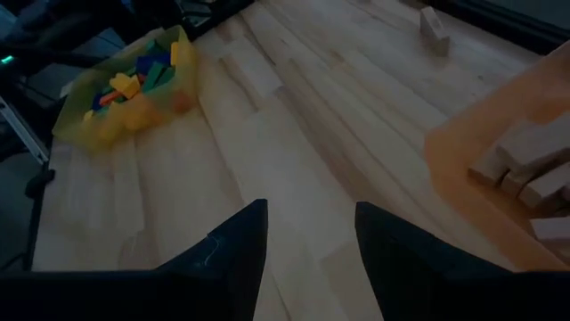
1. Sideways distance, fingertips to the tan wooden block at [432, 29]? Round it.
18 cm to the right
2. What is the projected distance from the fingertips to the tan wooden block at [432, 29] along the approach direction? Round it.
32 cm
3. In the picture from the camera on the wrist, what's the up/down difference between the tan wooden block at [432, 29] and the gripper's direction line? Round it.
9 cm up
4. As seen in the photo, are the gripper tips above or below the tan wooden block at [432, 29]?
below
